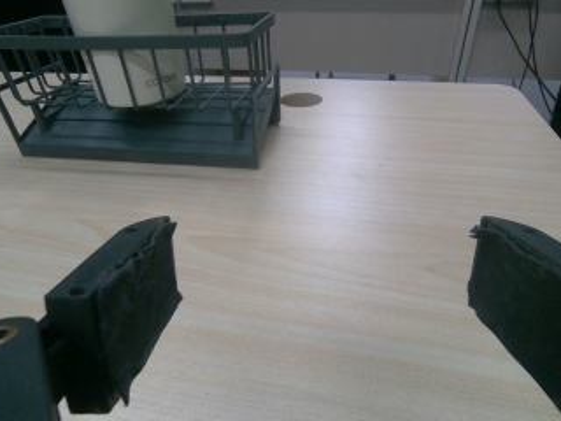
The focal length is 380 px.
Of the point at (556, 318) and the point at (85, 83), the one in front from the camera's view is the point at (556, 318).
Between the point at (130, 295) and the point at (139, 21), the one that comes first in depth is the point at (130, 295).
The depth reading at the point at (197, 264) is 232 mm.
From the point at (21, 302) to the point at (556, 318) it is 245 mm.
